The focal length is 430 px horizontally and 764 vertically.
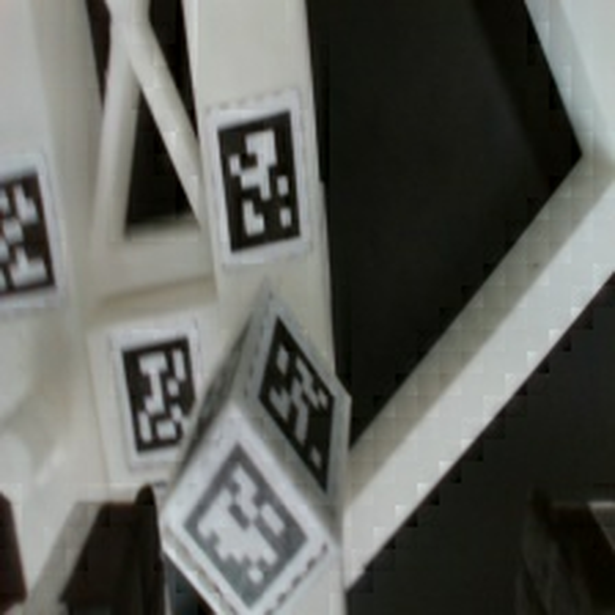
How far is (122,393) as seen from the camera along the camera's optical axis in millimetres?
129

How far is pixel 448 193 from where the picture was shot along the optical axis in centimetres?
21.7

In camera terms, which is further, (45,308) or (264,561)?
(45,308)

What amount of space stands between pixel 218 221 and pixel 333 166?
106 mm

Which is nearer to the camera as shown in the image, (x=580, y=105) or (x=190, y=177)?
(x=190, y=177)

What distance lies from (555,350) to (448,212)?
0.237 ft

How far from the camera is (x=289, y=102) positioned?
11.4 cm

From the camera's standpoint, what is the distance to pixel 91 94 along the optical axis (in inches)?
5.22

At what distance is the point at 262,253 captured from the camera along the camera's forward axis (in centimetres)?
12.1

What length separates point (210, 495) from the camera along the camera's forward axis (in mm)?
91

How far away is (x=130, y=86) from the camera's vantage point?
0.126 metres

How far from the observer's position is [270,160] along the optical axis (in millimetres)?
117

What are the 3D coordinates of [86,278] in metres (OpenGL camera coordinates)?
(-0.066, 0.004, -0.127)

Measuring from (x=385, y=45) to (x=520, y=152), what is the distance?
73 mm

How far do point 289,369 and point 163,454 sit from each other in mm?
54

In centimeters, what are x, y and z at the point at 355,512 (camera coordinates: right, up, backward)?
(2.2, -5.9, -21.8)

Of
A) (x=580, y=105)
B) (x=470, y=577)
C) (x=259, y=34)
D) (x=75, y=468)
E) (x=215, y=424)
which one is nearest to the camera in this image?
(x=215, y=424)
